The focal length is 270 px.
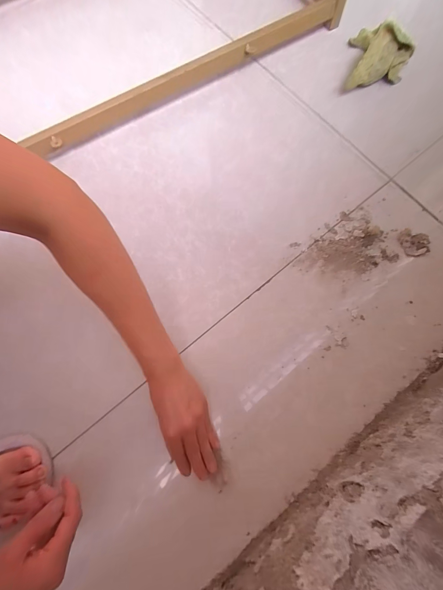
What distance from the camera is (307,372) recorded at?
1.298ft

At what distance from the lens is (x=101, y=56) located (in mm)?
613

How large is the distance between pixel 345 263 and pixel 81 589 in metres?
0.574

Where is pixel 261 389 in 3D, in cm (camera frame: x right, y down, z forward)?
(5.8, 13.6, 39.0)

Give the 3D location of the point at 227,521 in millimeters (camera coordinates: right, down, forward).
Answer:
(8, 294, 351)

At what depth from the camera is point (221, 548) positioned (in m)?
0.344

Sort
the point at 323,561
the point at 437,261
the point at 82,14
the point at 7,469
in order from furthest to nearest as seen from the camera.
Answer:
the point at 82,14, the point at 437,261, the point at 7,469, the point at 323,561

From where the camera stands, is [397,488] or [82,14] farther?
[82,14]

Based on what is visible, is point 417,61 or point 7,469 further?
point 417,61

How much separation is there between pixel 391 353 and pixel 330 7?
2.190 feet

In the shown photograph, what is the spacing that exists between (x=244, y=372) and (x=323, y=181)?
35.5 cm

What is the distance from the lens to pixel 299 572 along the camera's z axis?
10.33 inches

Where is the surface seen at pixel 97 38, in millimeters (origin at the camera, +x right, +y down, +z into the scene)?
(-274, -567, 599)

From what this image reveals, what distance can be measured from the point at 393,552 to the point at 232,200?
0.458m

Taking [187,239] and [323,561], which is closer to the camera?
[323,561]

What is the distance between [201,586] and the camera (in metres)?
0.333

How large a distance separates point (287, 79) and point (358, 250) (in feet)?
1.409

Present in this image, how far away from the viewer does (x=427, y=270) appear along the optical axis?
1.430 ft

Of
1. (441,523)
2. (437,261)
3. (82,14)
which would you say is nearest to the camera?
(441,523)

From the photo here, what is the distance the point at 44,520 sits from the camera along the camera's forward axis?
27.0 centimetres

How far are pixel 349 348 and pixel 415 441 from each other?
0.440 ft

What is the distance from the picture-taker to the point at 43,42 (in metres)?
0.616

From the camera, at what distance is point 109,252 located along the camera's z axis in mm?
273
